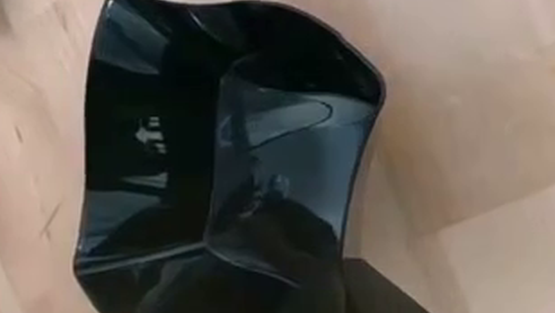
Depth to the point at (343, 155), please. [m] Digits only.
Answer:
0.12
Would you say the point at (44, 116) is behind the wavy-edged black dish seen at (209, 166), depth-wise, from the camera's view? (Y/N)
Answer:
Y.
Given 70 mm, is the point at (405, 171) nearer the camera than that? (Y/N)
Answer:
N.
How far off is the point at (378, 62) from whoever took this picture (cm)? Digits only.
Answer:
16
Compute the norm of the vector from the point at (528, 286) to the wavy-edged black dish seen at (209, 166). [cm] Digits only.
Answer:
9
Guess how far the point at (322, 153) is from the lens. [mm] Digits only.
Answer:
122
